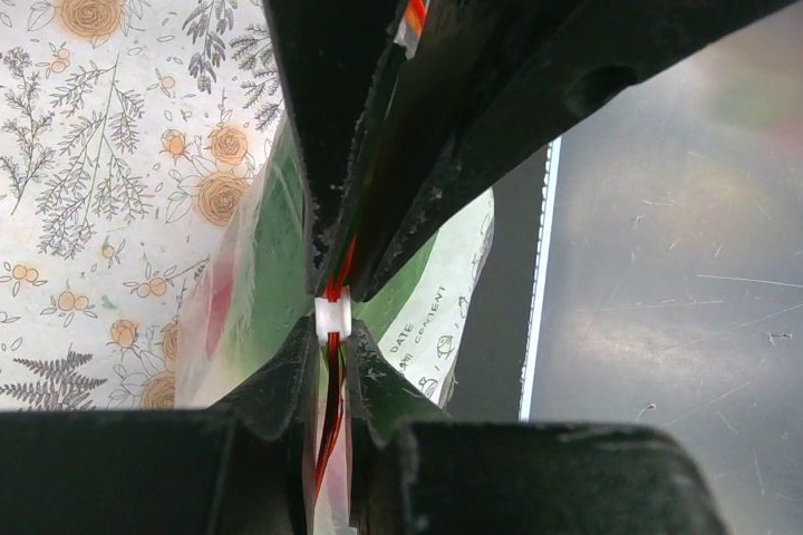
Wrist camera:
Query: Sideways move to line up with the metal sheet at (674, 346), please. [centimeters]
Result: 27.3 centimeters to the right
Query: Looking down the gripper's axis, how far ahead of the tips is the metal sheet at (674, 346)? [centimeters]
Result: 11.9 centimeters
